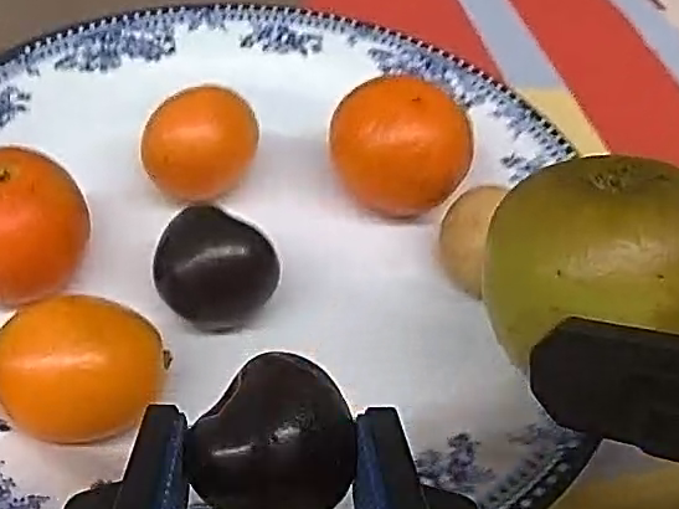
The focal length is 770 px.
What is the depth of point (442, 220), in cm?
21.7
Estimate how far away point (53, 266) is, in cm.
17.9
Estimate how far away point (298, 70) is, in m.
0.261
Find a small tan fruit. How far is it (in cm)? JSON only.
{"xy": [461, 235], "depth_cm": 18.9}
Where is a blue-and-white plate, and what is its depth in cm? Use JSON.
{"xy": [364, 302], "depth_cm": 19.5}
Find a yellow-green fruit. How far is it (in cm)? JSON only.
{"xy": [605, 235], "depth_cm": 11.9}
